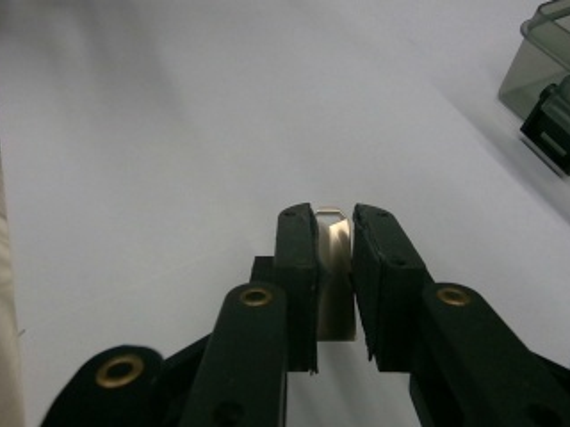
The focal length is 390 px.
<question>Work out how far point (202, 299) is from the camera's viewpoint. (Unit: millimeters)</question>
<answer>Around 129 mm</answer>
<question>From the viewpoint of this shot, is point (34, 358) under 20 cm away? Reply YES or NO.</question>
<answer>YES</answer>
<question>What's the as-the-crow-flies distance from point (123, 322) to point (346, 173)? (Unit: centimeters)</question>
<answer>Around 9.6 cm</answer>
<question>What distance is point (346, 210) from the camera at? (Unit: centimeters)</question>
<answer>Around 14.4 cm</answer>
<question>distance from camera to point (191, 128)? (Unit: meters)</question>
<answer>Around 0.170 m</answer>
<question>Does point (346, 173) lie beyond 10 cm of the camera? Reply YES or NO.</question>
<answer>YES</answer>
